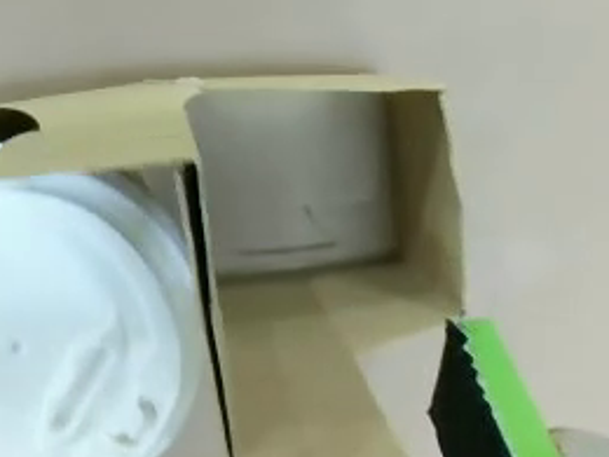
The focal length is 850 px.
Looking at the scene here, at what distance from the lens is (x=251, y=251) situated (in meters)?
0.37

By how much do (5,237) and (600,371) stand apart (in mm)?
309

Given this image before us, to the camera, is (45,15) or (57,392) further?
(45,15)

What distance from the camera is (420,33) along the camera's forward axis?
36.7 centimetres

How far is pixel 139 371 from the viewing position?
0.746 ft

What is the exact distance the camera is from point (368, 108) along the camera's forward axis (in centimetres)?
36.8

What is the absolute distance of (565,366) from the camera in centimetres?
40.5

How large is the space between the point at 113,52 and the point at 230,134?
61 mm

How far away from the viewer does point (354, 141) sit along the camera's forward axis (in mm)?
370

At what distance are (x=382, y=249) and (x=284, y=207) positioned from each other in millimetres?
49

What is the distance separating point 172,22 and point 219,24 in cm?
2.0

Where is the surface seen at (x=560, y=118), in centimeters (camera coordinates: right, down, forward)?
(12.1, -4.9, 38.3)

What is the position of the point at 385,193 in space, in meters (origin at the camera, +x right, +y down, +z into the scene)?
(0.036, -0.015, 0.376)

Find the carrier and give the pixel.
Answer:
(312, 352)

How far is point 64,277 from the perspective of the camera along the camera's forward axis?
218 millimetres

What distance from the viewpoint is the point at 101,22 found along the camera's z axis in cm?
34.4
